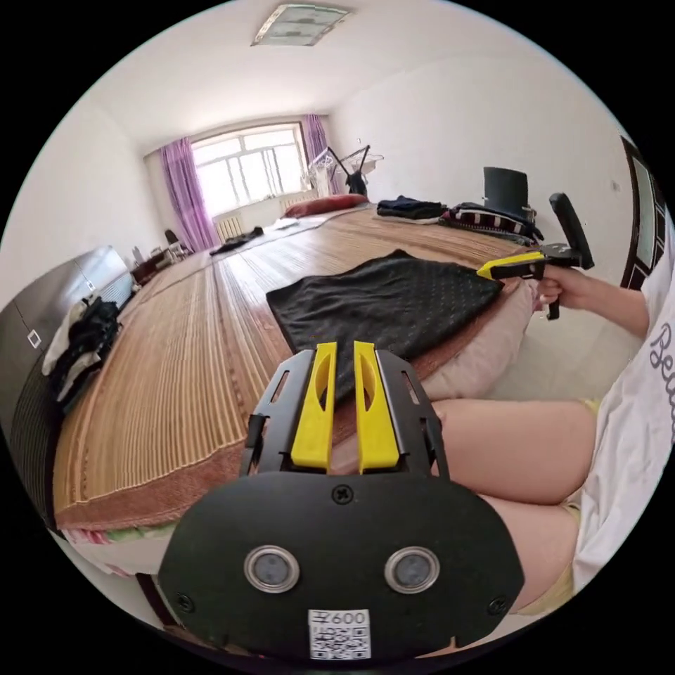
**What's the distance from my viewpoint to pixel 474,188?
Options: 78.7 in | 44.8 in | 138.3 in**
78.7 in

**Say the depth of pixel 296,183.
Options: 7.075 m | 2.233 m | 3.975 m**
3.975 m

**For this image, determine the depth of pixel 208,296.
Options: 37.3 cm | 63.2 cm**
63.2 cm

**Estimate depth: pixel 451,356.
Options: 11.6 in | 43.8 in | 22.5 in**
11.6 in

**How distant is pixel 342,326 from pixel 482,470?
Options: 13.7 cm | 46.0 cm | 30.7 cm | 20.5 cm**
30.7 cm

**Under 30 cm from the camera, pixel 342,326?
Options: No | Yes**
No

